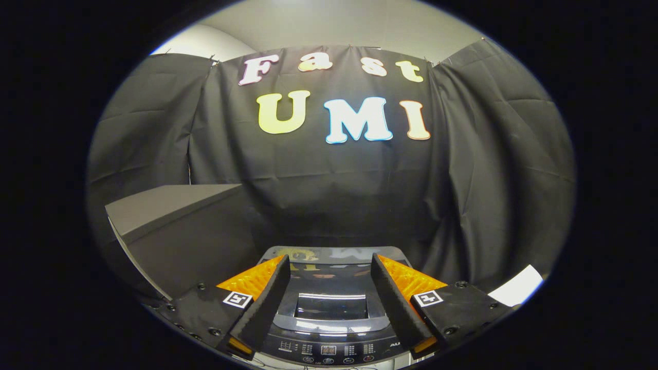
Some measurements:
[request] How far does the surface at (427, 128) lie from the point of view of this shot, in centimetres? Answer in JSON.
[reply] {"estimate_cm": 84.4}
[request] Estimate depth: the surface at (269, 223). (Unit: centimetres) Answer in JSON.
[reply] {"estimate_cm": 93.2}
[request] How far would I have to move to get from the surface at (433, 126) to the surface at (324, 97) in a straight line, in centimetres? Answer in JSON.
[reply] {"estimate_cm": 69.4}
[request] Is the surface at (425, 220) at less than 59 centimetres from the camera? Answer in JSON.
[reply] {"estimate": false}
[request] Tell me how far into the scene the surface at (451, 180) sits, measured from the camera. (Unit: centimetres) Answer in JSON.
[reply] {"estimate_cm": 72.5}
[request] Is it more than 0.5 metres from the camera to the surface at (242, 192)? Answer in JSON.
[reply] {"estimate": false}
